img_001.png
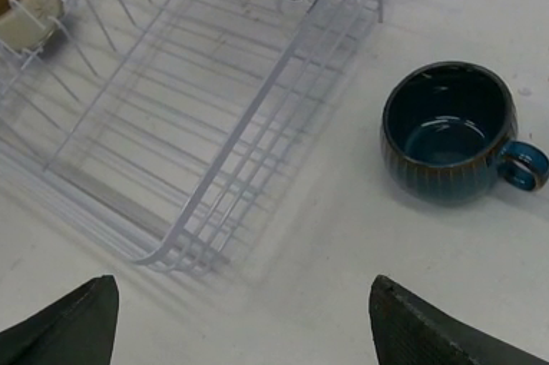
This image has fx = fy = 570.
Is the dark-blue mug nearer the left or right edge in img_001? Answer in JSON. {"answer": "right"}
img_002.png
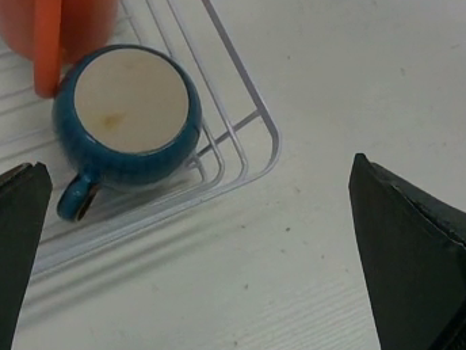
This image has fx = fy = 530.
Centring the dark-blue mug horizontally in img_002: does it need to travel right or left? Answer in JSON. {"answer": "right"}
